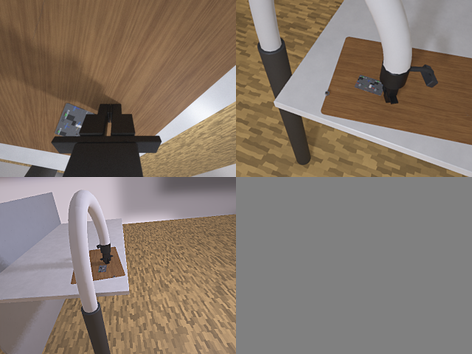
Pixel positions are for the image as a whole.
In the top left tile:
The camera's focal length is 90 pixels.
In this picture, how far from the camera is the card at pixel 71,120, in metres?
About 0.137 m

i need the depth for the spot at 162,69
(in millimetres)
About 92 mm

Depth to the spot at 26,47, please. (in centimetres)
About 8.3 cm

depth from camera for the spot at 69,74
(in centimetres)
About 9.7 cm

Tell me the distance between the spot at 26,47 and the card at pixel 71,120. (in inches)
About 4.1 in

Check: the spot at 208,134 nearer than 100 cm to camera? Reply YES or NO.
NO

